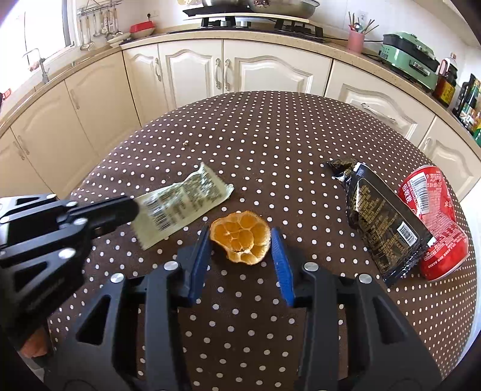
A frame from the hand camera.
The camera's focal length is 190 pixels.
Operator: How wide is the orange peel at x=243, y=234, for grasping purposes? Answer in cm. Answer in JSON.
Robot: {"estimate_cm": 3.7}
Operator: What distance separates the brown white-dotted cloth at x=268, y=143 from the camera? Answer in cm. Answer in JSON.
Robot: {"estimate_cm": 19.0}
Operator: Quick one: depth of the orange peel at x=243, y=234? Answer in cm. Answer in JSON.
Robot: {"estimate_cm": 12.0}
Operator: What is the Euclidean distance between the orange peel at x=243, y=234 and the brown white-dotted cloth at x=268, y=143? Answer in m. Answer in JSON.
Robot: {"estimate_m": 0.107}
